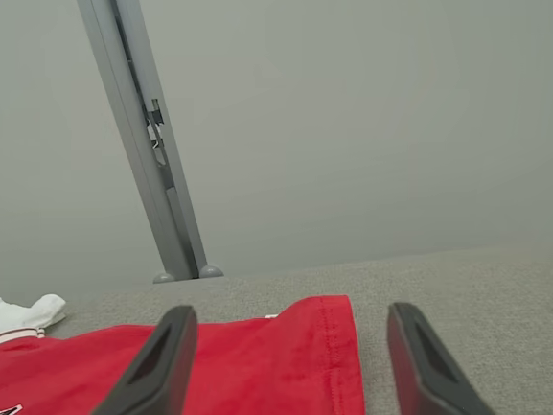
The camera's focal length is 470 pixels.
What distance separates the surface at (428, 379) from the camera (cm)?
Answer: About 7.9cm.
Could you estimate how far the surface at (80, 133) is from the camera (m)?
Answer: Somewhere near 0.679m.
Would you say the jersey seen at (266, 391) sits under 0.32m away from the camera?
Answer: yes
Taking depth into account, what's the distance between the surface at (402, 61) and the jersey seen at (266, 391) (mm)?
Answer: It comes to 487mm.
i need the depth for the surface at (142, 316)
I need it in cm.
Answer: Around 38.2cm.
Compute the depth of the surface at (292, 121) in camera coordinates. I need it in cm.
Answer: About 65.2cm from the camera.
